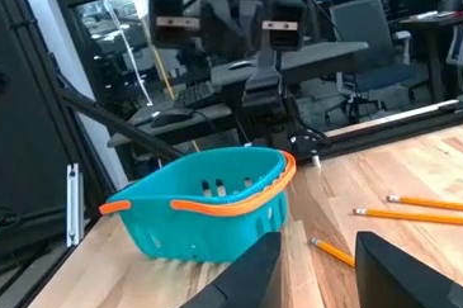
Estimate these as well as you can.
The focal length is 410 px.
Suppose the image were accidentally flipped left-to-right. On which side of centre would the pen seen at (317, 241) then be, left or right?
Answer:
left
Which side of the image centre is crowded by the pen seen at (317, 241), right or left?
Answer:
right
